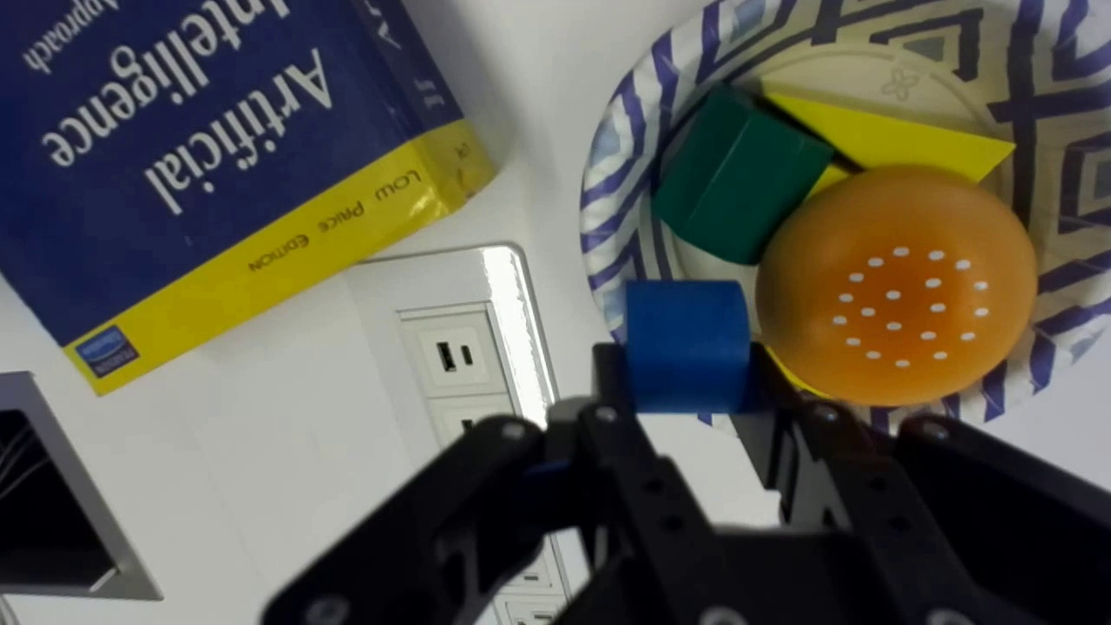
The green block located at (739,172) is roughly 0.036 m across.
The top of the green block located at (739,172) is 0.035 m above the work surface.
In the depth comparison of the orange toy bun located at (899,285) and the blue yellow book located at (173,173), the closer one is the orange toy bun.
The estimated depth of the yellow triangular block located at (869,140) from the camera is 0.173 m.
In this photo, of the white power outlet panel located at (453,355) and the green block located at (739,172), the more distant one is the white power outlet panel.
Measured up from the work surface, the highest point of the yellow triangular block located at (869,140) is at 0.028 m.
